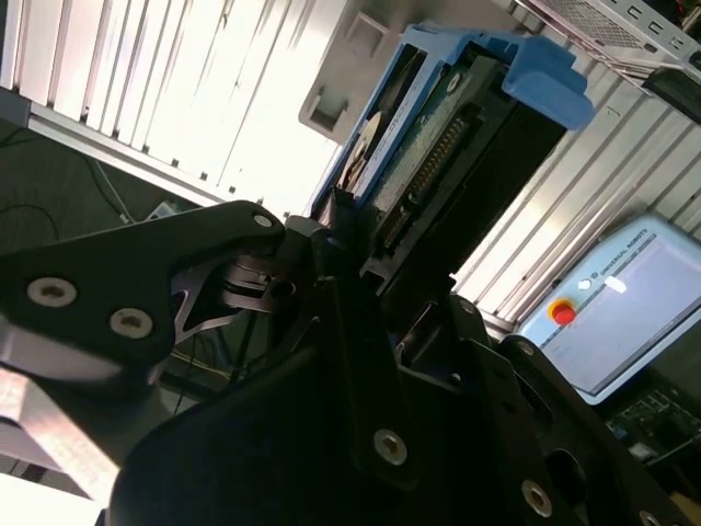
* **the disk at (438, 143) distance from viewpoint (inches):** 4.3
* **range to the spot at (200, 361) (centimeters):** 176.3
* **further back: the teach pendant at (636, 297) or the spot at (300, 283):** teach pendant at (636, 297)
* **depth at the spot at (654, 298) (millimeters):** 626
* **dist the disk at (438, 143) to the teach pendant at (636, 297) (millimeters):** 657
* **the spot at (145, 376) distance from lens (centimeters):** 6.6
